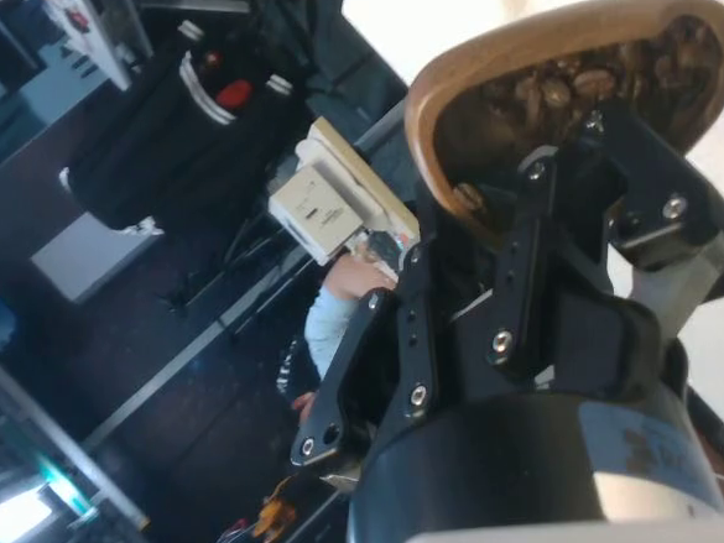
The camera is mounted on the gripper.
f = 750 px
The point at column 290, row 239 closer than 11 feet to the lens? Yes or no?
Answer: No.
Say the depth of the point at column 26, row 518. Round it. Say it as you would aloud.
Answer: Eleven feet.
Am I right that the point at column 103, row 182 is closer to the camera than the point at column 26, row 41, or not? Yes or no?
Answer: Yes.
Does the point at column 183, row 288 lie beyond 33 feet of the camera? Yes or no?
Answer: No.
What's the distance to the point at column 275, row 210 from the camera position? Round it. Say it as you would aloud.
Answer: Four feet.
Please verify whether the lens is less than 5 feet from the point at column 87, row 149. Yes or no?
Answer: No.
